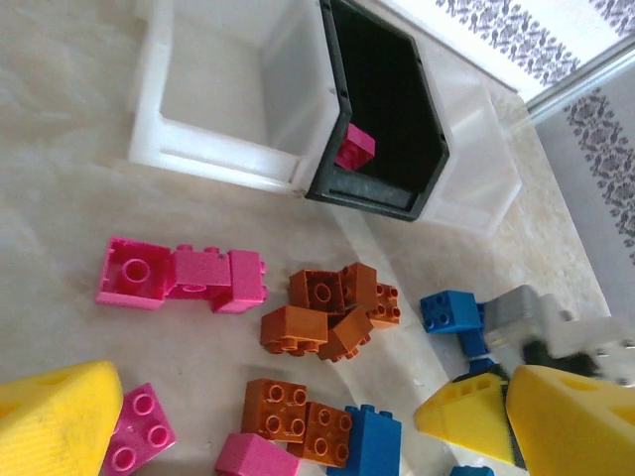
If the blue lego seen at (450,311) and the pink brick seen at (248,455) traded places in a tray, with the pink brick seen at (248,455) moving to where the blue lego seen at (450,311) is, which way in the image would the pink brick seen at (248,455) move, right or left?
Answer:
Right.
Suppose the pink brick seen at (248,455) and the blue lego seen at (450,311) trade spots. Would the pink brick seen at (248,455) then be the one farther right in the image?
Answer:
Yes.
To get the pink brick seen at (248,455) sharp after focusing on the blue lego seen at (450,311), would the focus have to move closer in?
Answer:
Yes.
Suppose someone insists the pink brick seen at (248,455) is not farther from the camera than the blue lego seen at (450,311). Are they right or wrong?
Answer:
Right.
